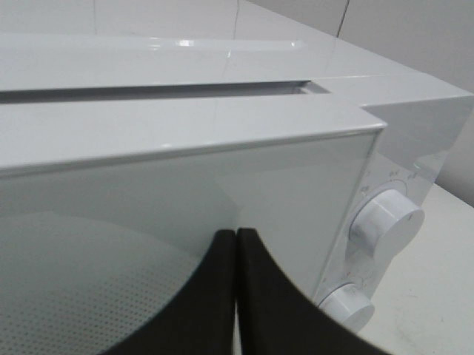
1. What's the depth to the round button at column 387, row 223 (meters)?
0.177
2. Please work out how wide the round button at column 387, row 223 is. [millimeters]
33
